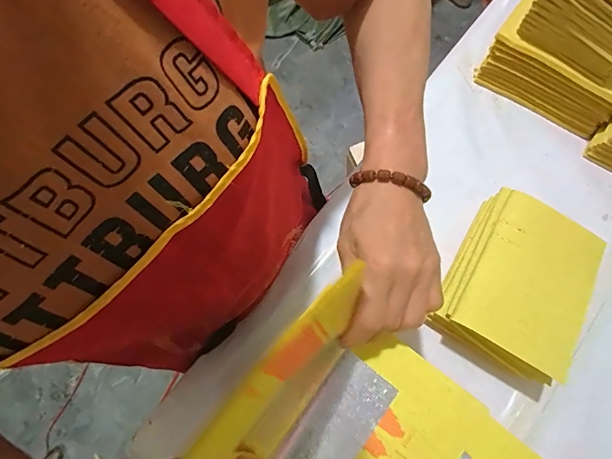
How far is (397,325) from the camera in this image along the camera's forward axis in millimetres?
256

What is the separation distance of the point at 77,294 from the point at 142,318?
2.22 inches

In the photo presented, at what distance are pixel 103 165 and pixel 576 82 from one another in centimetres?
51.4

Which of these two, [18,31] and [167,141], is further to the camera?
[167,141]

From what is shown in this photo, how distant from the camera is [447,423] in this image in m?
0.277

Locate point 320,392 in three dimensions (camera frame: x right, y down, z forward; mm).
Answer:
(11, 120, 281)

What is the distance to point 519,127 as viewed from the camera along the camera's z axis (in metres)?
0.498

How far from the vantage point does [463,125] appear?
1.658 ft

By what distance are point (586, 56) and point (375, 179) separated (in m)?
0.345

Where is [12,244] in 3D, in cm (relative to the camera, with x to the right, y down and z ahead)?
(-11.9, 0.6, 16.1)

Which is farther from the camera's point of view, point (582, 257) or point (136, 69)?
point (582, 257)

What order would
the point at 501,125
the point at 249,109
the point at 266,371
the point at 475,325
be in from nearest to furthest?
the point at 249,109 < the point at 266,371 < the point at 475,325 < the point at 501,125

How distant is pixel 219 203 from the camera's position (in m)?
0.216

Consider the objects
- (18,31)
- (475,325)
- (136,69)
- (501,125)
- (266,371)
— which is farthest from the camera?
(501,125)

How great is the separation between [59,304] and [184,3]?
0.484 ft

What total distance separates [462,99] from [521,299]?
0.284 meters

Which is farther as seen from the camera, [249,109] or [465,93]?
[465,93]

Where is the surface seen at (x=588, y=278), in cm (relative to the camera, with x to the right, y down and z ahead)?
(27.6, 4.8, 36.5)

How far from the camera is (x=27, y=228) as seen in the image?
0.528ft

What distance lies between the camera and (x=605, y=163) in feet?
1.554

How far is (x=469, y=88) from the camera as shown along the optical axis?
1.701 feet

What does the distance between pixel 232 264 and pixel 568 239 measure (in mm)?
332

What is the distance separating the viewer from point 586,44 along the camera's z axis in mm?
408
